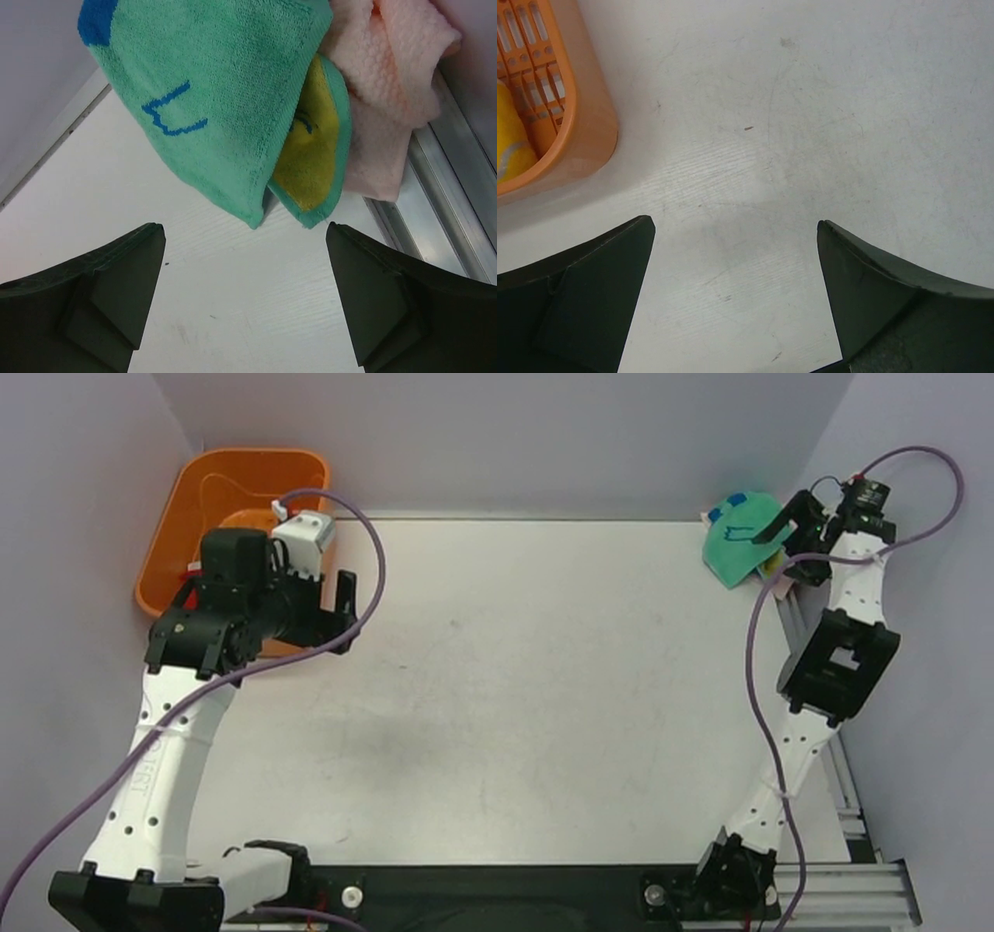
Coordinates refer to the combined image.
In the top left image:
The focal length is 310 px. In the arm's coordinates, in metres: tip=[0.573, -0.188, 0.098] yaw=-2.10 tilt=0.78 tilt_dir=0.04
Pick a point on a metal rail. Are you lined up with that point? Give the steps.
Metal rail: at (443, 201)
Going straight down, the gripper lands at: (276, 201)
Gap right in the picture ~ 0.092 m
Gap up in the picture ~ 0.001 m
Picture right, in the arm's axes = (cos(yaw), sin(yaw)) = (cos(-2.10), sin(-2.10)) = (-0.505, -0.863)
Picture up, in the arm's axes = (-sin(yaw), cos(yaw)) = (0.863, -0.505)
Move = gap right * picture right + gap up * picture up = 0.092 * (-0.505, -0.863) + 0.001 * (0.863, -0.505) = (-0.046, -0.080) m
Goal = tip + move = (0.573, -0.188) + (-0.046, -0.080) = (0.527, -0.268) m
Distance to move = sqrt((-0.046)**2 + (-0.080)**2) = 0.092 m
Lined up (within 0.02 m)? 0.092 >= 0.02, so no
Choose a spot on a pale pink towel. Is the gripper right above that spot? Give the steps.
Pale pink towel: at (388, 86)
Going straight down, the gripper lands at: (276, 201)
Gap right in the picture ~ 0.056 m
Gap up in the picture ~ 0.067 m
Picture right, in the arm's axes = (cos(yaw), sin(yaw)) = (cos(-2.10), sin(-2.10)) = (-0.505, -0.863)
Picture up, in the arm's axes = (-sin(yaw), cos(yaw)) = (0.863, -0.505)
Move = gap right * picture right + gap up * picture up = 0.056 * (-0.505, -0.863) + 0.067 * (0.863, -0.505) = (0.030, -0.082) m
Goal = tip + move = (0.573, -0.188) + (0.030, -0.082) = (0.603, -0.270) m
Distance to move = sqrt(0.030**2 + (-0.082)**2) = 0.087 m
Lined up (within 0.02 m)? 0.087 >= 0.02, so no
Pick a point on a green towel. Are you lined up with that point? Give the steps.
Green towel: at (210, 101)
Going straight down, the gripper lands at: (276, 201)
Gap right in the picture ~ -0.029 m
Gap up in the picture ~ 0.058 m
Picture right, in the arm's axes = (cos(yaw), sin(yaw)) = (cos(-2.10), sin(-2.10)) = (-0.505, -0.863)
Picture up, in the arm's axes = (-sin(yaw), cos(yaw)) = (0.863, -0.505)
Move = gap right * picture right + gap up * picture up = -0.029 * (-0.505, -0.863) + 0.058 * (0.863, -0.505) = (0.065, -0.004) m
Goal = tip + move = (0.573, -0.188) + (0.065, -0.004) = (0.638, -0.192) m
Distance to move = sqrt(0.065**2 + (-0.004)**2) = 0.065 m
Lined up (within 0.02 m)? 0.065 >= 0.02, so no
